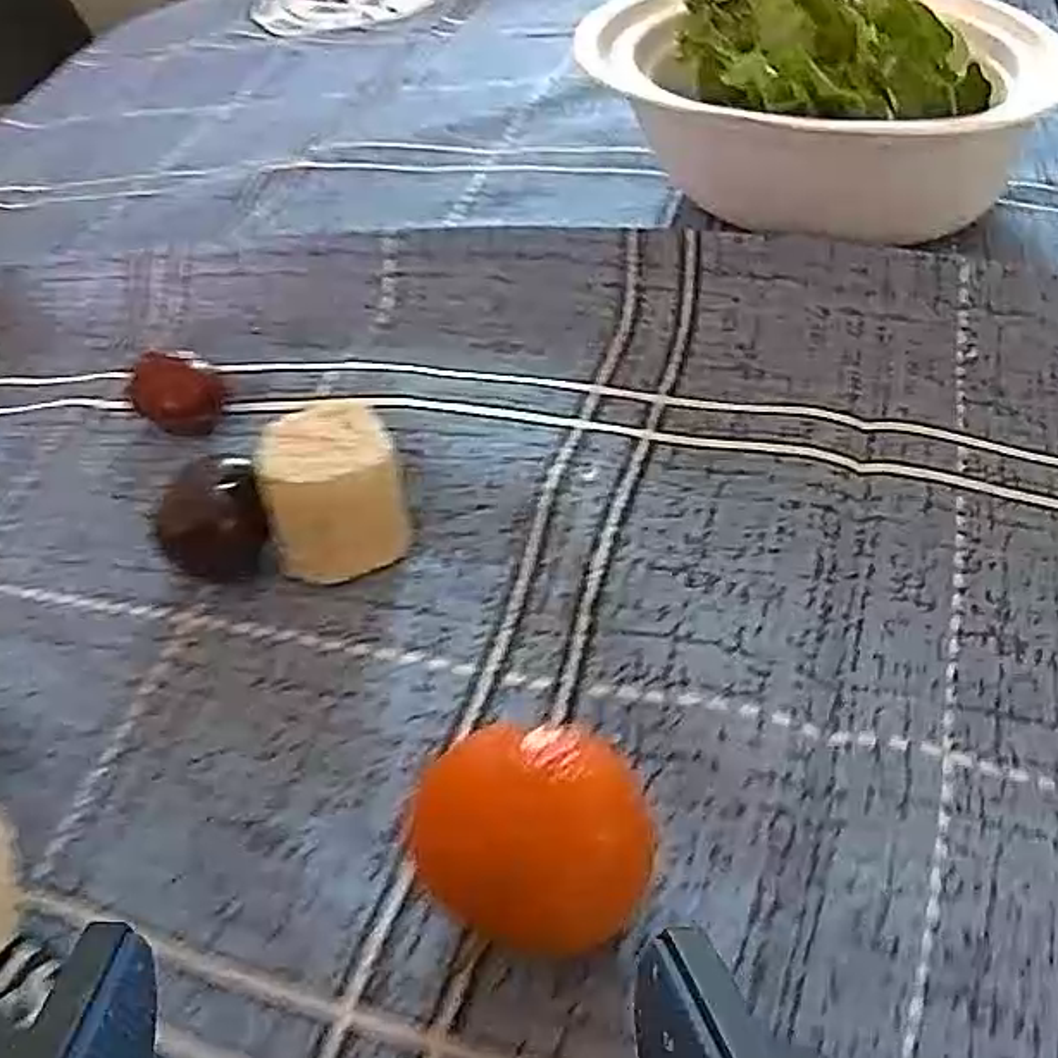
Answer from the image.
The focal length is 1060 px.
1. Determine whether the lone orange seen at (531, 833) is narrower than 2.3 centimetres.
No.
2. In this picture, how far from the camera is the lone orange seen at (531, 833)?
14.3 centimetres.
